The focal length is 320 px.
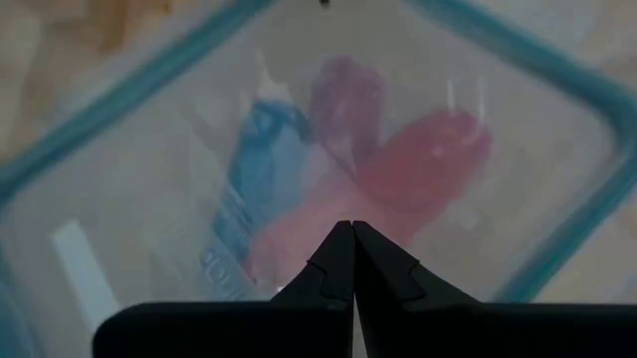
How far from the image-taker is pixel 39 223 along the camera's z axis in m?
0.224

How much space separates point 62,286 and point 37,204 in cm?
6.9

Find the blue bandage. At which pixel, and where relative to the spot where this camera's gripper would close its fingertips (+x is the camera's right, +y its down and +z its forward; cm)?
[261, 158], offset (-5.3, -3.4, 11.8)

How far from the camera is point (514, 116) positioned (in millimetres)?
213

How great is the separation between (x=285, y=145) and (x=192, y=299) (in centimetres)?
11.7

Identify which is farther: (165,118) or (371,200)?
(165,118)

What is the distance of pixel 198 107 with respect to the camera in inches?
9.99

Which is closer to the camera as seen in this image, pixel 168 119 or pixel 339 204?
pixel 339 204

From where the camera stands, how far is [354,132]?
0.744 feet

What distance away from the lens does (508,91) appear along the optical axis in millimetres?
221

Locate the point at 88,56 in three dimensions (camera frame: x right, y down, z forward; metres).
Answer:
(-0.207, -0.110, 0.283)

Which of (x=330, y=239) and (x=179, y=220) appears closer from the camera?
(x=330, y=239)

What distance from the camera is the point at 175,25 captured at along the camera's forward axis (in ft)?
0.934

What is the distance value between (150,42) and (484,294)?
0.318m

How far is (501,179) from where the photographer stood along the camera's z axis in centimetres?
19.8

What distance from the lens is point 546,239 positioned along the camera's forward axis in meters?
0.181

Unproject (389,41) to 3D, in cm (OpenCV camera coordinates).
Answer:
(5.3, -10.8, 24.9)

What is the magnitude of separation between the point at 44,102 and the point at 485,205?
0.348 metres
